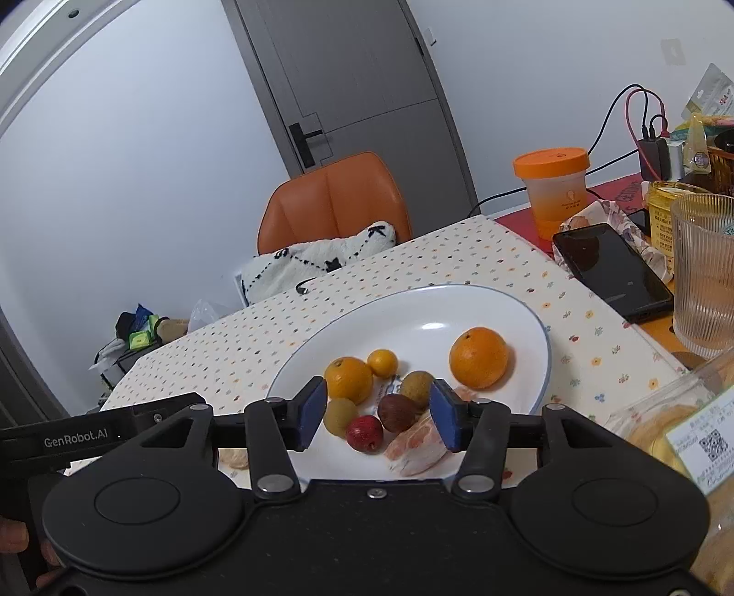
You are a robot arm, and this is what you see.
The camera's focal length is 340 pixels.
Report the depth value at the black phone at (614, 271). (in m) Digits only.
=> 0.261
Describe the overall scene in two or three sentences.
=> A black gripper reaches toward a table with a patterned cloth, where a white dish holds several round fruits and a wrapped item. A phone, cups and packaged goods sit along the right side. Behind the table are a chair with a white cloth on it, pale walls and a closed door.
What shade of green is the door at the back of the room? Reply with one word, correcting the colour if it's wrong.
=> Grey
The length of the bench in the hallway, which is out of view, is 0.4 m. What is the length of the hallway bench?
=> The hallway bench is 0.4 m long.
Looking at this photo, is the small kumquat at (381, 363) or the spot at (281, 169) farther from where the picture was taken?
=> spot at (281, 169)
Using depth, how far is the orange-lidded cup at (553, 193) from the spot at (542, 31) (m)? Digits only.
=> 0.748
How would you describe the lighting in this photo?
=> Bright, fairly even indoor light
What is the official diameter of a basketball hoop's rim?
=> 18 inches (about 46 cm)
